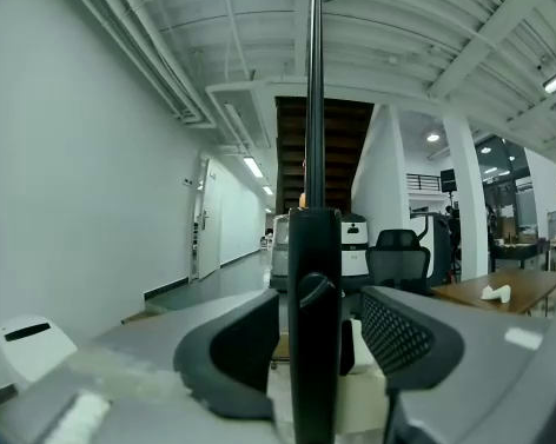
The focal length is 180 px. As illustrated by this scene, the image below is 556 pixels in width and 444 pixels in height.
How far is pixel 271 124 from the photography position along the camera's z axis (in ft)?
7.219

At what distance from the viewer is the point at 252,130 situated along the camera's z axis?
2592mm

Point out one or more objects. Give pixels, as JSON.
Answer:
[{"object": "post", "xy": [316, 128]}]

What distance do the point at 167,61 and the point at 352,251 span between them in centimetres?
277.5

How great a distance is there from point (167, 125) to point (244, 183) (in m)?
2.133

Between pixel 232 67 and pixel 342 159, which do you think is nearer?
pixel 232 67

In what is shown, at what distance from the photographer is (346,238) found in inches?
82.10

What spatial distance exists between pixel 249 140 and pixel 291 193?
3.674 ft

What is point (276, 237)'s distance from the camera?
2.508 m

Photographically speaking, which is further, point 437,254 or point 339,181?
point 339,181

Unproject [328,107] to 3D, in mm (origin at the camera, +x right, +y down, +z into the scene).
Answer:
(564, -1367, 1791)

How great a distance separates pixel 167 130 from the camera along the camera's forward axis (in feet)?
6.432

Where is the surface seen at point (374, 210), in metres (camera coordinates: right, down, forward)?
(1.237, -0.131, 2.084)

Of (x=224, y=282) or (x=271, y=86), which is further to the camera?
(x=224, y=282)

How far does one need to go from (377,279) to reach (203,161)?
9.944 ft

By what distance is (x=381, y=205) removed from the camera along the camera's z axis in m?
1.880

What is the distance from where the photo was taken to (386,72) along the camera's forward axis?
124.4 cm

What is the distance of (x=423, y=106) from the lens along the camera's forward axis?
1.338m
